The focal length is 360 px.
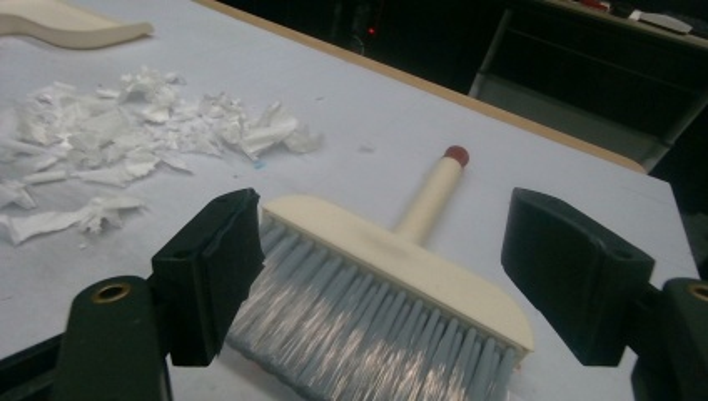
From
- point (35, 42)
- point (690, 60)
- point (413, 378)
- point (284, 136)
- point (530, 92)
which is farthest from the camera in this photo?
point (530, 92)

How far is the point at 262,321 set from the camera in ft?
0.56

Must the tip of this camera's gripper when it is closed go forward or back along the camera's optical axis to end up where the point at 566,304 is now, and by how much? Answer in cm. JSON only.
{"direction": "back", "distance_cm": 3.6}

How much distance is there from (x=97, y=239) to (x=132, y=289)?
0.555ft

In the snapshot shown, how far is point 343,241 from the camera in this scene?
0.20m

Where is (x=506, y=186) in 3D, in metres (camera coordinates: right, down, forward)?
(0.138, -0.013, 0.326)

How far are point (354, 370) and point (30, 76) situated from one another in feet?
1.22

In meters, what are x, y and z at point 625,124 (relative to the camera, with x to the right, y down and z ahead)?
(1.059, -0.295, 1.402)

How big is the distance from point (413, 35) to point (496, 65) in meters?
0.43

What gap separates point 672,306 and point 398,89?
1.385 ft

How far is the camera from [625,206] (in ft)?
1.12

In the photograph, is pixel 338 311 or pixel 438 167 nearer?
pixel 338 311

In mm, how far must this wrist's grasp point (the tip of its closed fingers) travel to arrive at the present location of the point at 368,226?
106

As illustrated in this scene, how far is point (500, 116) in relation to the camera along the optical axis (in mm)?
495

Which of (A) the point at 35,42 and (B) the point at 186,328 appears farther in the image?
(A) the point at 35,42

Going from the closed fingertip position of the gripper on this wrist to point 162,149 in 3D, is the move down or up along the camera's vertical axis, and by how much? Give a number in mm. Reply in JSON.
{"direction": "up", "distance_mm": 44}

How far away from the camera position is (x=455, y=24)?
158.2cm

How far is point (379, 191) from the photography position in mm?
283

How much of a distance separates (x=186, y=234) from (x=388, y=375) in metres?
0.12

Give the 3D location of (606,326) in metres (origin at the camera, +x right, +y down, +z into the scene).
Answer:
(0.049, 0.024, 0.070)

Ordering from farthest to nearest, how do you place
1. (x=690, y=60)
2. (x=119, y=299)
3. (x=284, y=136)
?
(x=690, y=60) → (x=284, y=136) → (x=119, y=299)

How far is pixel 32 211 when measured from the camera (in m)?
0.20

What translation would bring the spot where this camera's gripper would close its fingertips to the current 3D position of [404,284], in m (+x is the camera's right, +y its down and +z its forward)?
(0.018, 0.038, 0.079)

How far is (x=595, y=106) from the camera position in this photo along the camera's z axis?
1.43 metres

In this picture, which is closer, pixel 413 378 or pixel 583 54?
pixel 413 378

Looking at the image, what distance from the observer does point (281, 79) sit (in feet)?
1.35

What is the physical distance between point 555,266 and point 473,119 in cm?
37.5
